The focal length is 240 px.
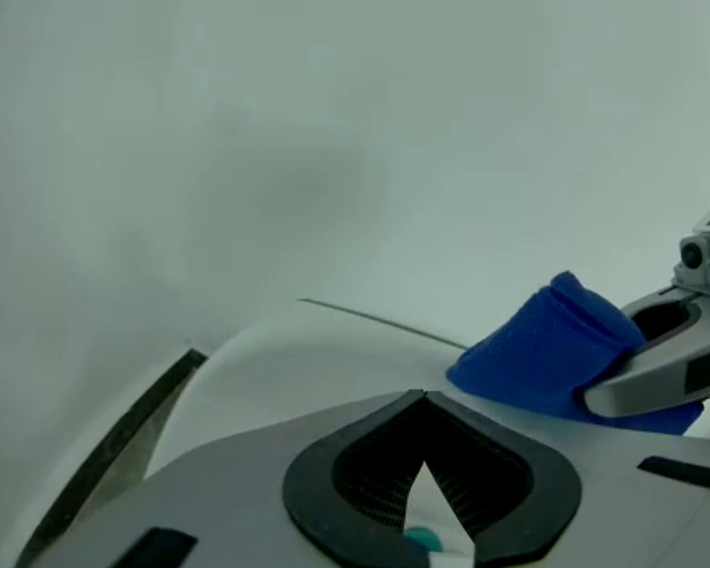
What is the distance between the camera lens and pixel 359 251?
18.63 inches

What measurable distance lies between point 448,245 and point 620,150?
0.41m

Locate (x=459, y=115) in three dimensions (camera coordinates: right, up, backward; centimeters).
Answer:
(16.0, 28.4, -32.4)

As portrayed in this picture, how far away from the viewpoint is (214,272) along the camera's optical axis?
0.59 meters

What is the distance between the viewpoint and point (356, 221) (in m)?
0.45

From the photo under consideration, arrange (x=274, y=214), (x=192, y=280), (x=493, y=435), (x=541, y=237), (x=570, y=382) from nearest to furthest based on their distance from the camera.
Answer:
(x=493, y=435), (x=570, y=382), (x=541, y=237), (x=274, y=214), (x=192, y=280)

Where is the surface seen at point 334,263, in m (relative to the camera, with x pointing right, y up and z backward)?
(-0.043, 0.042, -0.499)

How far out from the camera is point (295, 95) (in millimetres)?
382

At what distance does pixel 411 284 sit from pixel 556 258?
0.998 feet

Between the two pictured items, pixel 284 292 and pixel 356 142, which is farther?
pixel 284 292

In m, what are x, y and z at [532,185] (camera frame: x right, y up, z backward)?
(0.306, 0.178, -0.334)

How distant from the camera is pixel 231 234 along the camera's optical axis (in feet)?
1.75

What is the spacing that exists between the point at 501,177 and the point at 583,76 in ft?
0.86

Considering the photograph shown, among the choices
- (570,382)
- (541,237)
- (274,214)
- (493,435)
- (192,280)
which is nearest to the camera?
(493,435)

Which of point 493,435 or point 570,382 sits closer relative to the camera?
point 493,435

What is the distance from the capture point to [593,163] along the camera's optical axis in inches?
10.87

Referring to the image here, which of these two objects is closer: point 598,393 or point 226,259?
point 598,393

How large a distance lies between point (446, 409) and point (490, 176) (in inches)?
16.05

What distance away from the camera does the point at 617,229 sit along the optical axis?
30.4 centimetres

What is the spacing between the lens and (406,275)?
0.47m

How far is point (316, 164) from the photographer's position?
0.43 meters

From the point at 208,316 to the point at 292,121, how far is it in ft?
1.78

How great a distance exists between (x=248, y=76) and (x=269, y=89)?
6.0 centimetres
